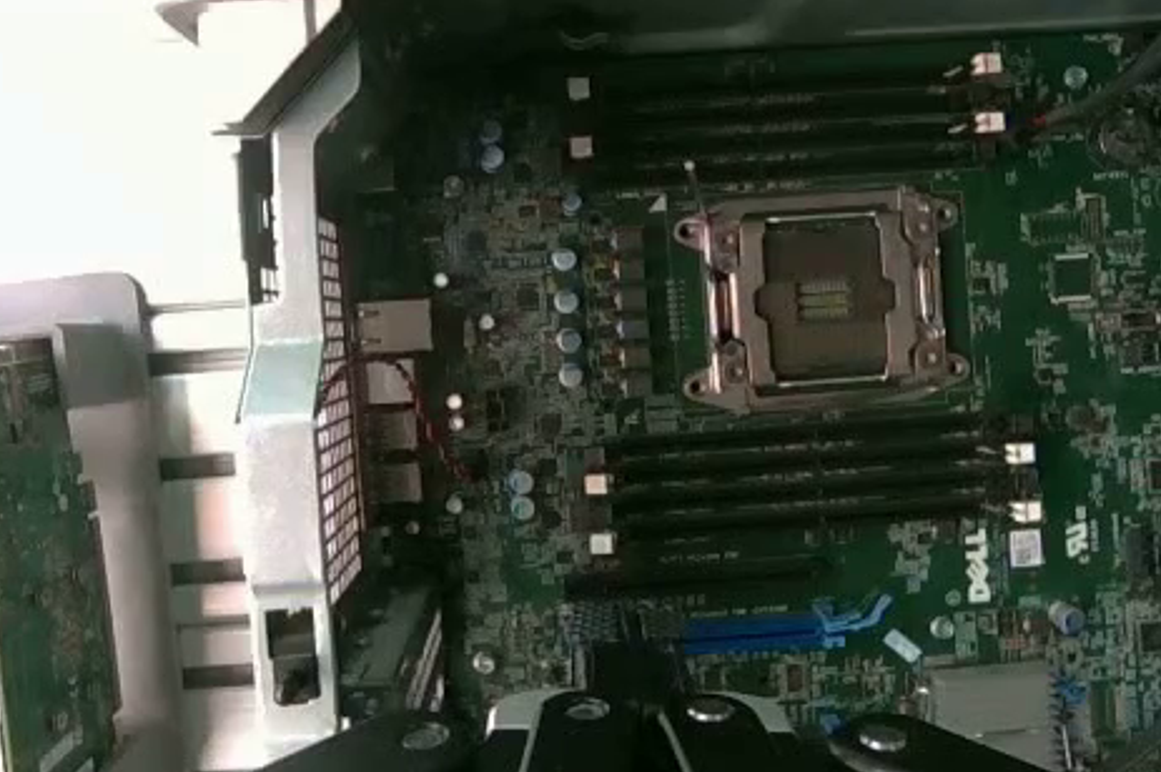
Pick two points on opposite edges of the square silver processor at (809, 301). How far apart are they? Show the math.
True size ≈ 8.4 cm
Edges: (709, 309), (941, 291)
Size in pixels = √((941 - 709)² + (309 - 291)²) = 233 px
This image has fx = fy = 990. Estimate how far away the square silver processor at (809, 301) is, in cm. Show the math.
Distance = focal length × true size / size in pixels = 990 × 8.4 / 233 = 35.7 cm
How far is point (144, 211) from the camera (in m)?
0.370
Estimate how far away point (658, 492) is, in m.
0.350
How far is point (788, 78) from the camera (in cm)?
35.5
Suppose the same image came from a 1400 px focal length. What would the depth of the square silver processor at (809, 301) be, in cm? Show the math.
Distance = focal length × true size / size in pixels = 1400 × 8.4 / 233 = 50.5 cm
